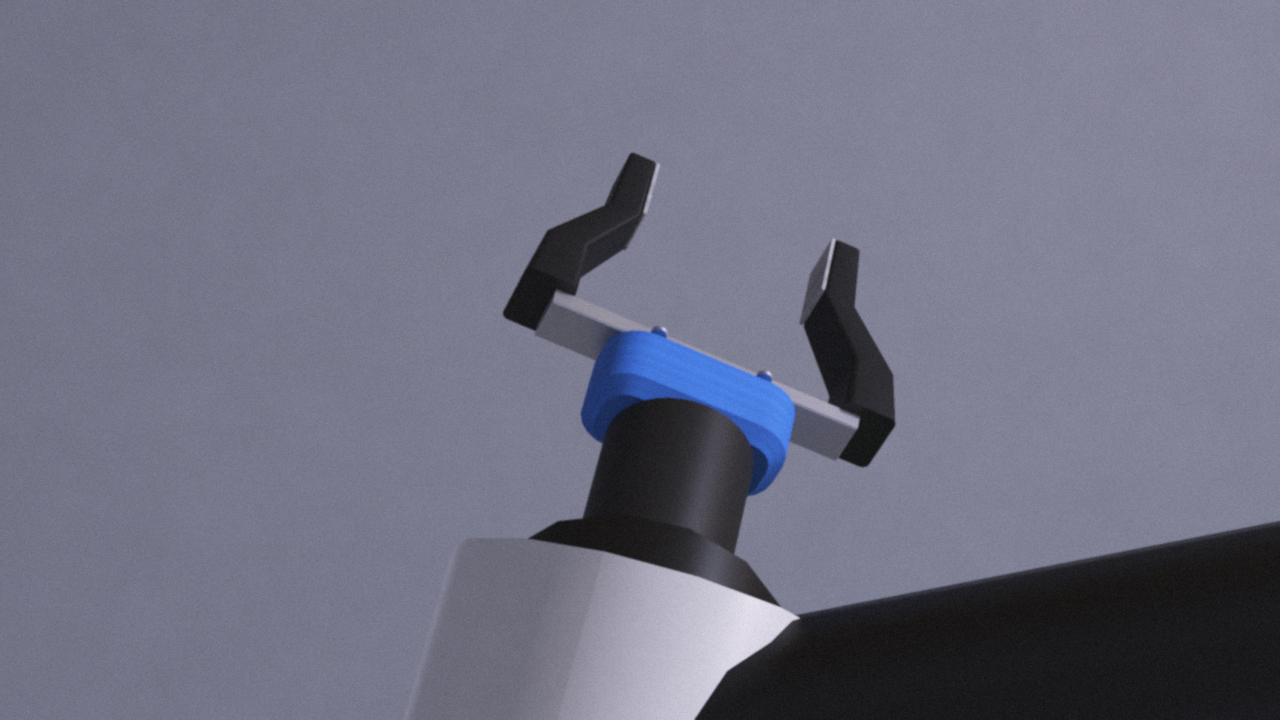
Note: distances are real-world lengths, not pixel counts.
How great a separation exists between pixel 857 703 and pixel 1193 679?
82mm

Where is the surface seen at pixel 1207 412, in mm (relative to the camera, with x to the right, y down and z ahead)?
(380, 35, 2210)

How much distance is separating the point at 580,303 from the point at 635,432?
54 millimetres

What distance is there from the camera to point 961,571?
2.181 m

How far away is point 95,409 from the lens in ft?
7.249

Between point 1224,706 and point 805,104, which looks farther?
point 805,104

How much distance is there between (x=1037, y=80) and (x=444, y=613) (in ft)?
4.845

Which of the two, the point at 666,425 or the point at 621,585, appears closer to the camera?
the point at 621,585

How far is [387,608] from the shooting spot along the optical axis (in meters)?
2.174

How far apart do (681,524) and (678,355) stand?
0.070 m

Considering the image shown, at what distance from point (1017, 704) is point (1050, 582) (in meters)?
0.037

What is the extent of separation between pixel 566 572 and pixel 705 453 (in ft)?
0.372

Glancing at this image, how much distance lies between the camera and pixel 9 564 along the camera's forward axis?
2.182 m

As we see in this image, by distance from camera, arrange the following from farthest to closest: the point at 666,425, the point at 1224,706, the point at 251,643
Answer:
the point at 251,643 → the point at 666,425 → the point at 1224,706

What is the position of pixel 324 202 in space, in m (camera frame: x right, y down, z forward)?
(-0.215, -0.107, 2.248)

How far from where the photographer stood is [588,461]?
2.201 m

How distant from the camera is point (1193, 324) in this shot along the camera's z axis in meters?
2.226

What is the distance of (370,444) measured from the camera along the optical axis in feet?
7.229

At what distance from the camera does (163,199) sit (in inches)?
88.51

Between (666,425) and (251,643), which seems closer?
(666,425)

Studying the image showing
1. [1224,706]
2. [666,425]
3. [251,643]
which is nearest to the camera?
[1224,706]

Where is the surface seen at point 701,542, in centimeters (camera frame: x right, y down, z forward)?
(1.6, 4.9, 88.2)

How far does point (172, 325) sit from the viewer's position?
2.225m
